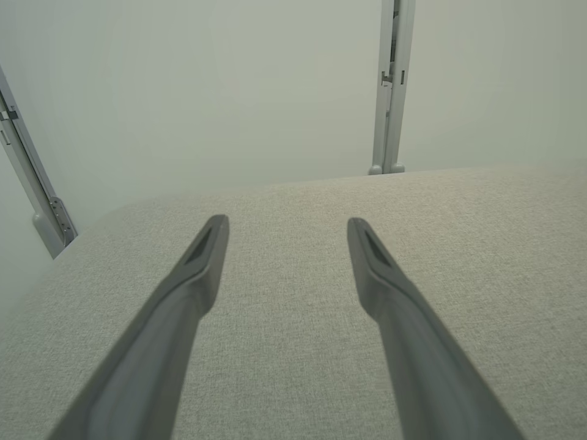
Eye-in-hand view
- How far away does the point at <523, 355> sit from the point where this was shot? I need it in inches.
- approximately 9.1 in
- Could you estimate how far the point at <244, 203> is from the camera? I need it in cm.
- approximately 45.6 cm
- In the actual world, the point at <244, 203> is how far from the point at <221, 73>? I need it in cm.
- approximately 46.7 cm
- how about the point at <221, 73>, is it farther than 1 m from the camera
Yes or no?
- no
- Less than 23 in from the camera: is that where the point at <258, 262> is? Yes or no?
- yes
